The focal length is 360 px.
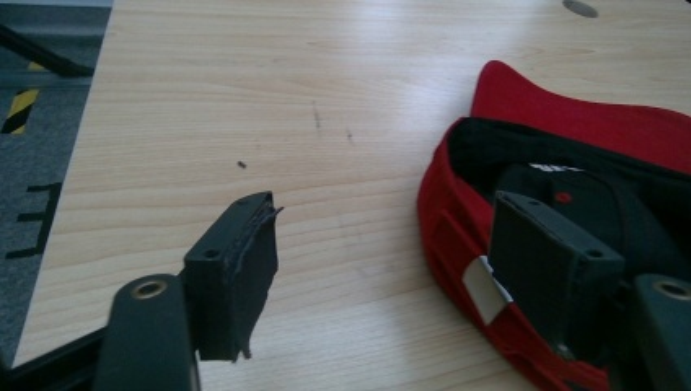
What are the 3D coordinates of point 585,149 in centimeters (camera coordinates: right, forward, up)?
(15.9, 23.2, 3.1)

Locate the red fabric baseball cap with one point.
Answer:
[569, 129]

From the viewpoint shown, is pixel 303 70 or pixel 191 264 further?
pixel 303 70

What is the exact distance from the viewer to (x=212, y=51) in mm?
289

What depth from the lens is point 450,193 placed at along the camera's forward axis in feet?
0.567

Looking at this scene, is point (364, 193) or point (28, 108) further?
point (28, 108)

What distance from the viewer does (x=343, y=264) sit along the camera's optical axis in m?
0.192

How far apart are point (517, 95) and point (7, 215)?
1.071 metres

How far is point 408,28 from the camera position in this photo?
1.190 ft

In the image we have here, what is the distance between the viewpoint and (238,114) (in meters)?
0.249

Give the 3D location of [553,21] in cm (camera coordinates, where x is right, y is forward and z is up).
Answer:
(25.5, 43.2, 21.4)

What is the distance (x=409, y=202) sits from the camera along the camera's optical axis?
0.225 m

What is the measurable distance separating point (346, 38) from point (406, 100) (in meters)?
0.096

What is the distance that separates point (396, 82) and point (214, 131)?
15.7 centimetres

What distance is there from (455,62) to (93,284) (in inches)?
12.90

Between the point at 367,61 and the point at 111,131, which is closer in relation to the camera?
the point at 111,131

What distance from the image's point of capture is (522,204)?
89 millimetres

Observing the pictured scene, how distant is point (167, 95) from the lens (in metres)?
0.250
